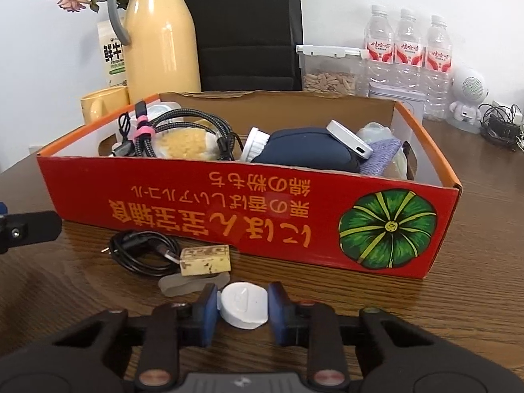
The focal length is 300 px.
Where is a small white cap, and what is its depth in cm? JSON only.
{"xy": [243, 304], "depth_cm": 12.9}
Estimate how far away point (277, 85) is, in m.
0.526
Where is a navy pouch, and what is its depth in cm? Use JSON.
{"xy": [303, 150], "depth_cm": 19.8}
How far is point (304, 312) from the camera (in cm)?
9.7
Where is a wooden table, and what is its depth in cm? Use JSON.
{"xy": [483, 252], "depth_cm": 18.7}
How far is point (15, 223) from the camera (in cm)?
13.3
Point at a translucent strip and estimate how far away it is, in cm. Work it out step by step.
Pixel: (183, 286)
Edge pixels: (159, 288), (229, 274)
Apparent size = √((229 − 159)² + (288 − 274)²) = 71 px
Real size ≈ 4.5 cm
Distance = focal length × real size ÷ apparent size = 300 × 4.5 ÷ 71 = 19.0 cm
